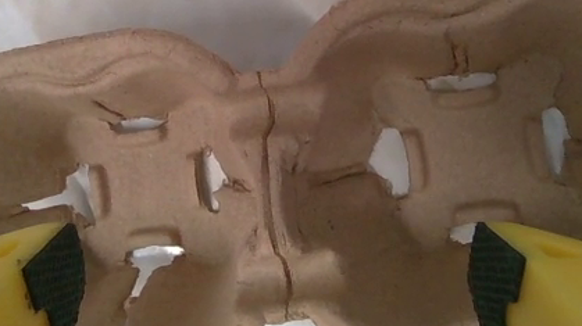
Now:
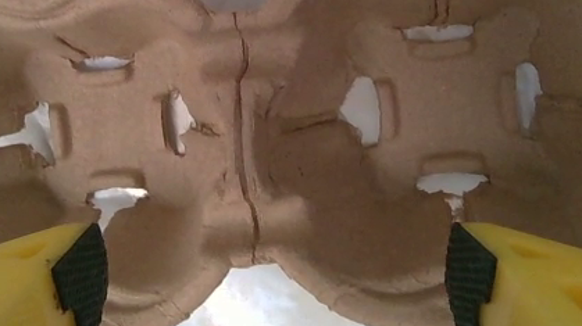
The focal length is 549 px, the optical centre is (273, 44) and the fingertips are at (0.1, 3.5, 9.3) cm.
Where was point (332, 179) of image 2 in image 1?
[363, 232]
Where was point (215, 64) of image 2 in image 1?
[243, 122]
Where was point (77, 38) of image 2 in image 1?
[113, 101]
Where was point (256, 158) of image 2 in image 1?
[285, 213]
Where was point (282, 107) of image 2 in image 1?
[309, 161]
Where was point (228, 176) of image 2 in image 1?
[259, 232]
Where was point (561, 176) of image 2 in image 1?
out of view
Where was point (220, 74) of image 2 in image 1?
[247, 131]
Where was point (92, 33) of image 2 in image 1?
[127, 97]
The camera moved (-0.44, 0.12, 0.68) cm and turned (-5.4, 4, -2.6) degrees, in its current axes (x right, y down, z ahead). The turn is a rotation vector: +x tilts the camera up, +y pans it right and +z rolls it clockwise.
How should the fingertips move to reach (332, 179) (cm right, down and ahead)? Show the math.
In image 1: (363, 232)
Lens distortion: small
With the camera's turn undone = (363, 232) rotated by (5.4, -4, 2.6) degrees = (315, 177)
Parallax in x = 315 - 332 = -17 px
Pixels from centre = 315 - 273 = 42 px
Depth = (focal length × move right - pixels from centre × move ahead) / parallax = (549 × (-0.44) - 42 × 0.68) / (-17) = (-241.56 - 28.56) / (-17) = -270.12 / (-17) = 15.9 cm
Right of the camera = (x - centre x) × depth / focal length = (332 - 273) × 15.9 / 549 = 1.7 cm
Down from the camera = (y - centre y) × depth / focal length = (179 - 44) × 15.9 / 549 = 3.9 cm
From the fingertips = (right, down, depth) - fingertips = (1.7, 3.9, 15.9) - (0.1, 3.5, 9.3) = (1.6, 0.4, 6.6) cm
If I closed now, would that point be between the fingertips? no
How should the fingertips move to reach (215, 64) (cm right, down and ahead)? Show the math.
In image 1: (243, 122)
Lens distortion: small
With the camera's turn undone = (243, 122) rotated by (5.4, -4, 2.6) degrees = (202, 68)
Parallax in x = 202 - 215 = -13 px
Pixels from centre = 202 - 273 = -71 px
Depth = (focal length × move right - pixels from centre × move ahead) / parallax = (549 × (-0.44) - (-71) × 0.68) / (-13) = (-241.56 - (-48.28)) / (-13) = -193.28 / (-13) = 14.9 cm
Right of the camera = (x - centre x) × depth / focal length = (215 - 273) × 14.9 / 549 = -1.6 cm
Down from the camera = (y - centre y) × depth / focal length = (64 - 44) × 14.9 / 549 = 0.5 cm
From the fingertips = (right, down, depth) - fingertips = (-1.6, 0.5, 14.9) - (0.1, 3.5, 9.3) = (-1.7, -3.0, 5.6) cm
If I closed now, would that point be between the fingertips? no
